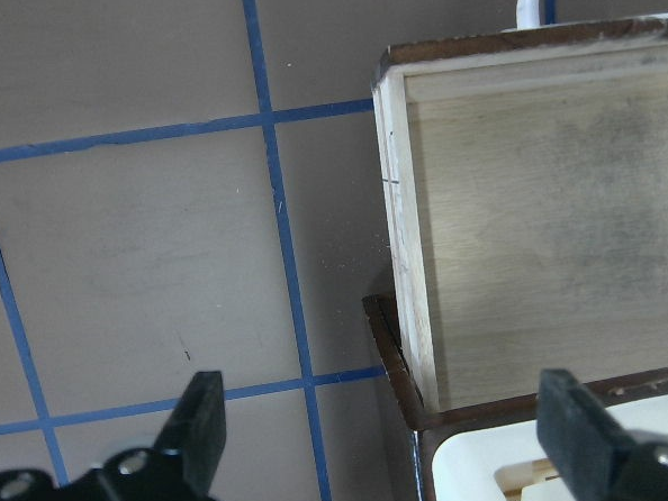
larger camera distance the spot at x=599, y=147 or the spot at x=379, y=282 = the spot at x=379, y=282
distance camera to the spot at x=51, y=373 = 18 inches
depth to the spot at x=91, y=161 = 17 inches
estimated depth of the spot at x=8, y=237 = 17 inches
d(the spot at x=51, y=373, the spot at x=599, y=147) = 19 inches
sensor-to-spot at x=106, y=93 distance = 16 inches
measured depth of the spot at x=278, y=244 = 18 inches
